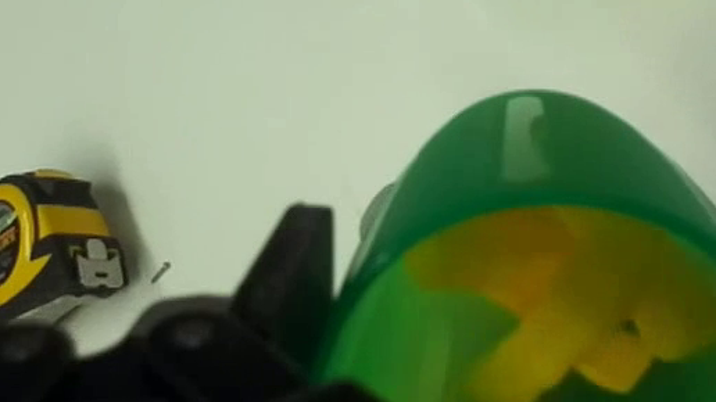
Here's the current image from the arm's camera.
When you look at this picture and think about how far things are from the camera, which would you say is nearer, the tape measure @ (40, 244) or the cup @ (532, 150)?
The cup is nearer the lens.
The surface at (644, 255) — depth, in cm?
Close to 15.4 cm.
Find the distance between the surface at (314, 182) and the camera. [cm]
41.5 cm or so.
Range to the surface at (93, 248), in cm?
It's about 46.8 cm away.
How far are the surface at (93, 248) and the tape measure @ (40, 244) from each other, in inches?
It comes to 1.0 in.
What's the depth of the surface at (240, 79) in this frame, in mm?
The depth is 452 mm.
